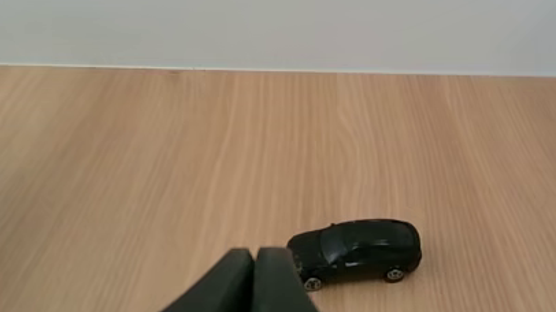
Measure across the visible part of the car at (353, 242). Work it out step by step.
Actual size ≈ 2.8 cm
Opposite edges: (351, 221), (357, 279)
Size in pixels = √((357 - 351)² + (279 - 221)²) = 58 px
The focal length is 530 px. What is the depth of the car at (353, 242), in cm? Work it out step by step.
Depth = focal length · actual size / size in pixels = 530 · 2.8 / 58 = 25.6 cm
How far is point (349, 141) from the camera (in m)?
0.358
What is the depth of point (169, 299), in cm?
25.4
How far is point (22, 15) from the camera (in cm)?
40.3
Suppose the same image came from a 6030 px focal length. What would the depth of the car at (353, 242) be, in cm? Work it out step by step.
Depth = focal length · actual size / size in pixels = 6030 · 2.8 / 58 = 291.1 cm
